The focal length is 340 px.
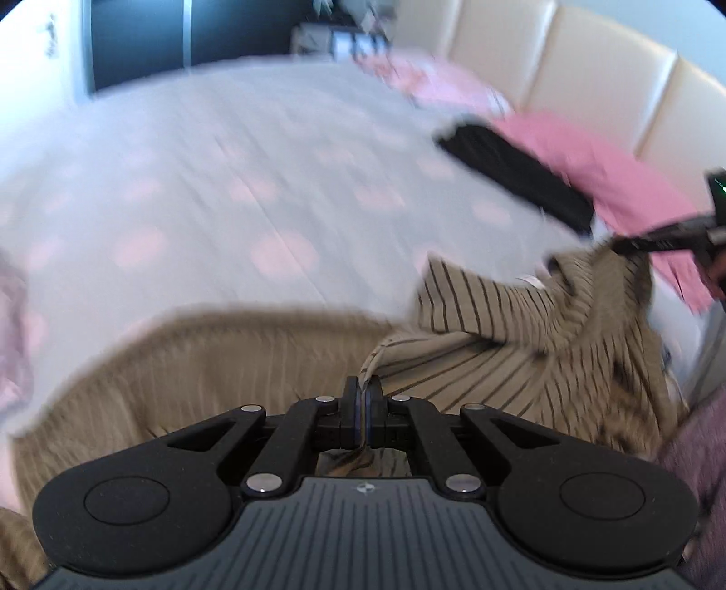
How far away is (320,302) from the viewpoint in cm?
32.4

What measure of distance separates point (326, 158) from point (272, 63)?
1.06m

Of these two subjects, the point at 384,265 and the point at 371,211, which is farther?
the point at 371,211

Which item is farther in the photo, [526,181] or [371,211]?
[526,181]

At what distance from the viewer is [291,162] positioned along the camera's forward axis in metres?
0.52

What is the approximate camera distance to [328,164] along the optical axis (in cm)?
52.5

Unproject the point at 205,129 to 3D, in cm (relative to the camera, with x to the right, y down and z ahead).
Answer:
(-33.9, -36.5, 59.2)

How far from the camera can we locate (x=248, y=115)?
0.67m

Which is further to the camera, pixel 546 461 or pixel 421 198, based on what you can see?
pixel 421 198

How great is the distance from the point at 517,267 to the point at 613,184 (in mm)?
446

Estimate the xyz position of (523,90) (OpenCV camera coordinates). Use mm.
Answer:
(579, -774, 962)

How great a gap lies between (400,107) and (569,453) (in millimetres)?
979

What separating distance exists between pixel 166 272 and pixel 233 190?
0.574 ft

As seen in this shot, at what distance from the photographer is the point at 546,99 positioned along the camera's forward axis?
902 mm

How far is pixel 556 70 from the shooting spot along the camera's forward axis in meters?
0.81

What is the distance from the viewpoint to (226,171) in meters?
0.47

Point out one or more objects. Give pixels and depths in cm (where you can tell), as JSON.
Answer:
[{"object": "striped shirt", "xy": [522, 344]}, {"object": "bed", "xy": [227, 190], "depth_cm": 43.5}]

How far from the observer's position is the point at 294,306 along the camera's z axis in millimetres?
314
